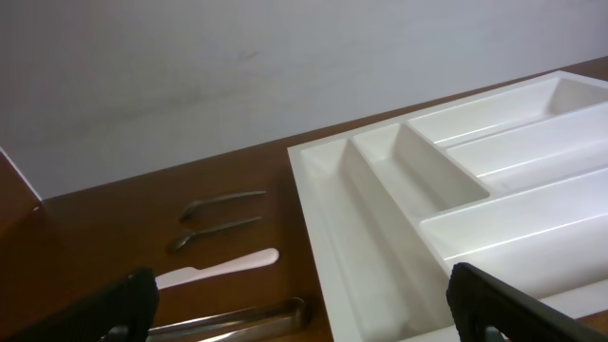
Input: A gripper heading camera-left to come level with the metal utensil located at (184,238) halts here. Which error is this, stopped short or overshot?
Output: stopped short
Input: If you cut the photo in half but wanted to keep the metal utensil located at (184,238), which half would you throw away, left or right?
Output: right
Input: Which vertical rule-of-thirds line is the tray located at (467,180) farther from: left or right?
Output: left
